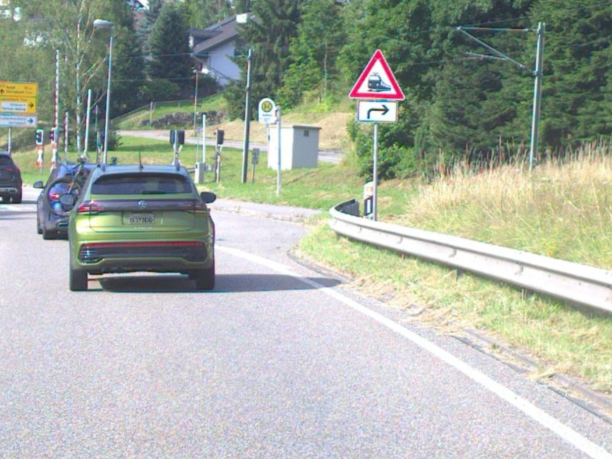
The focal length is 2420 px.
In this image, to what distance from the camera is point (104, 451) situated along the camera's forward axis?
1272cm

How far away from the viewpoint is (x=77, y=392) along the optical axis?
15.9 meters

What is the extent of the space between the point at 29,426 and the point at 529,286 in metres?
9.71

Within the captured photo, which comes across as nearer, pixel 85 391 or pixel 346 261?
pixel 85 391

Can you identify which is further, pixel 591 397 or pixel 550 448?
pixel 591 397

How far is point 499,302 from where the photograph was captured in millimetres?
22201

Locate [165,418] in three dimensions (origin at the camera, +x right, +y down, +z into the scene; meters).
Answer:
(-0.83, 1.11, 14.32)

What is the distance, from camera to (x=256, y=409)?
14.8 metres

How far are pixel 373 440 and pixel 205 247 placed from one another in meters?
13.9

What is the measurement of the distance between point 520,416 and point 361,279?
15.2m

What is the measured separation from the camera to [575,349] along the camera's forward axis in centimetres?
1753

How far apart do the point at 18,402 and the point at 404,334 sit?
252 inches

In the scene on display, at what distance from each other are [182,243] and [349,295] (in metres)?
1.98

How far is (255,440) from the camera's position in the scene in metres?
13.2

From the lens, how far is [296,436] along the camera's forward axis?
1347cm

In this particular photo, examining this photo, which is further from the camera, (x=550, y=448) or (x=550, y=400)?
(x=550, y=400)

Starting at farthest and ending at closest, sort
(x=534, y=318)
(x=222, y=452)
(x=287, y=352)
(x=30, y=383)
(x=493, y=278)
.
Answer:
(x=493, y=278)
(x=534, y=318)
(x=287, y=352)
(x=30, y=383)
(x=222, y=452)

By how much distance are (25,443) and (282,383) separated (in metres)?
3.86

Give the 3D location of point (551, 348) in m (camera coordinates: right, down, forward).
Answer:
(1.88, 0.90, 18.56)

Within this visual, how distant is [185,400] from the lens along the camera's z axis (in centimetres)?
1547

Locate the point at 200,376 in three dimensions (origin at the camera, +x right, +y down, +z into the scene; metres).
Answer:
(-0.74, 1.03, 16.97)

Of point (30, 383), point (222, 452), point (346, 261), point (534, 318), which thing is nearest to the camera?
point (222, 452)

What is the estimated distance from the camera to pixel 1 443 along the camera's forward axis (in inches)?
512
